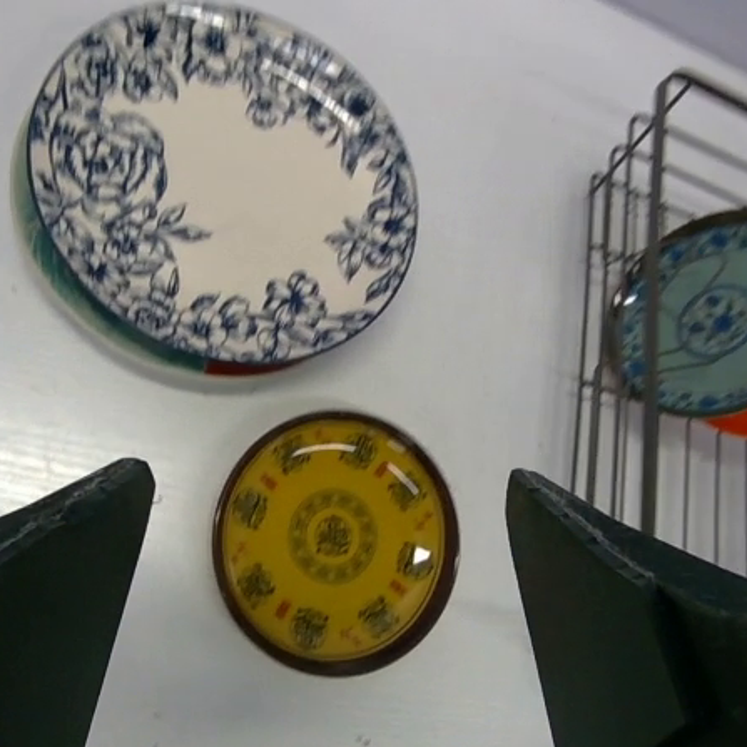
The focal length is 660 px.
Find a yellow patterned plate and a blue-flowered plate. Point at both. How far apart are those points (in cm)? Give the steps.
Yellow patterned plate: at (335, 527), depth ≈ 38.7 cm
Blue-flowered plate: at (223, 176), depth ≈ 37.4 cm
Difference in the image plane ≈ 21.2 cm
Depth difference = 38.7 − 37.4 = 1.3 cm
Total distance = √(difference in the image plane² + depth difference²) = √(21.2² + 1.3²) = 21.2 cm
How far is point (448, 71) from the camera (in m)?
0.490
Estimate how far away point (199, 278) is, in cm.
35.6
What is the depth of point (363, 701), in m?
0.379
